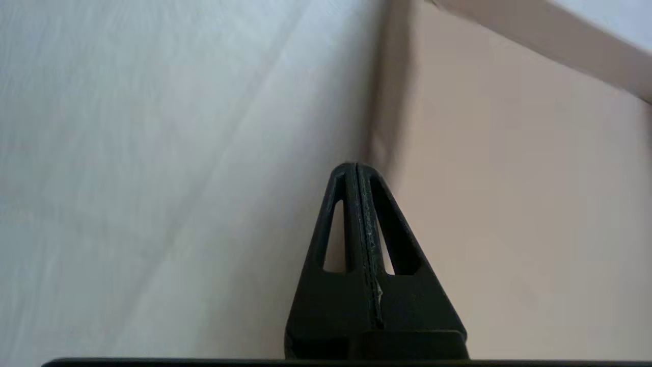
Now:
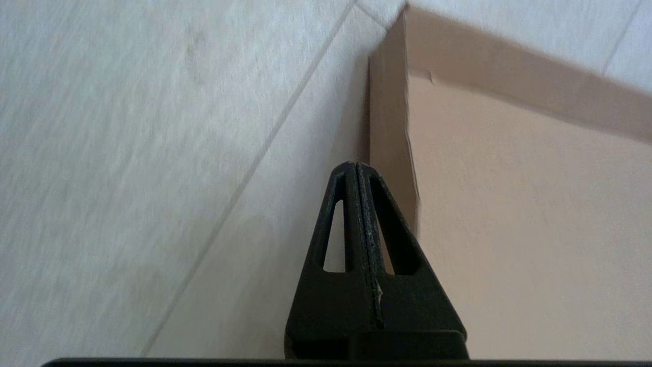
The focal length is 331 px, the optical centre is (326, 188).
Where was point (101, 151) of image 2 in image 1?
[155, 57]
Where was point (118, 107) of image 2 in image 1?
[166, 22]
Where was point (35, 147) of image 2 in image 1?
[105, 53]
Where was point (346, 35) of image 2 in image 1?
out of view
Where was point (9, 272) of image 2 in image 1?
[93, 151]
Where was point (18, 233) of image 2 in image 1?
[97, 121]
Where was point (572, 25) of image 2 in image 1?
out of view
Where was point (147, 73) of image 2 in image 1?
out of view
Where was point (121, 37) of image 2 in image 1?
out of view
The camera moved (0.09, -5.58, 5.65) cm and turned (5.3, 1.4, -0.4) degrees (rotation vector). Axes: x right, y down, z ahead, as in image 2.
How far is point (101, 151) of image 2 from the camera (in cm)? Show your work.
Same point in image 1: (155, 57)
Lens distortion: small
With the camera's turn undone = (155, 57) rotated by (-5.3, -1.4, 0.4) degrees = (151, 89)
Shift in y = 89 − 151 = -62 px
Pixels from centre = 89 − 188 = -99 px
Depth = (focal length × move down − pixels from centre × move ahead) ÷ shift = (331 × (-5.58) − (-99) × 5.65) ÷ (-62) = (-1846.98 − (-559.35)) ÷ (-62) = -1287.63 ÷ (-62) = 20.8 cm
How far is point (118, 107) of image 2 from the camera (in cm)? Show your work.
Same point in image 1: (166, 22)
Lens distortion: small
With the camera's turn undone = (166, 22) rotated by (-5.3, -1.4, 0.4) degrees = (164, 56)
Shift in y = 56 − 107 = -51 px
Pixels from centre = 56 − 188 = -132 px
Depth = (focal length × move down − pixels from centre × move ahead) ÷ shift = (331 × (-5.58) − (-132) × 5.65) ÷ (-51) = (-1846.98 − (-745.8)) ÷ (-51) = -1101.18 ÷ (-51) = 21.6 cm
